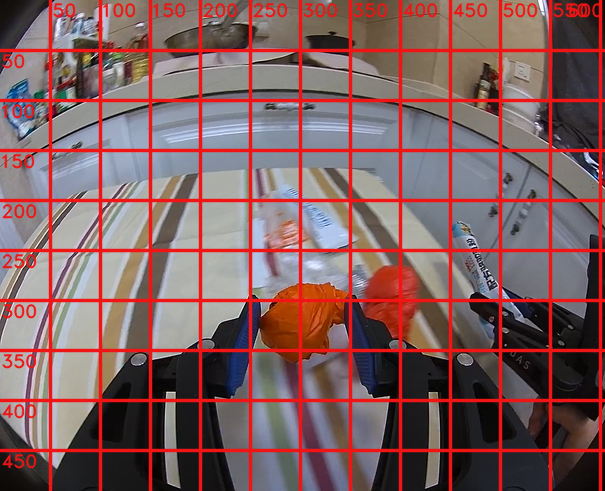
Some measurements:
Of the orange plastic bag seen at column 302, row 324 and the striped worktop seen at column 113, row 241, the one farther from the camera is the striped worktop.
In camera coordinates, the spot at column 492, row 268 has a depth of 45.4 cm.
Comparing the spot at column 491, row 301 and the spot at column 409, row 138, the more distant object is the spot at column 409, row 138.
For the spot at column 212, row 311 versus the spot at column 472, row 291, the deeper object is the spot at column 472, row 291.
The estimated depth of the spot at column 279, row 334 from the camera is 11.4 cm.
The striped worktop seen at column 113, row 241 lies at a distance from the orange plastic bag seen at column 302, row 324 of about 31.2 cm.
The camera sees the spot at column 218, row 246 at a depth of 26.5 cm.
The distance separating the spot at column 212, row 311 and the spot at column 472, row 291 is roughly 29.7 cm.
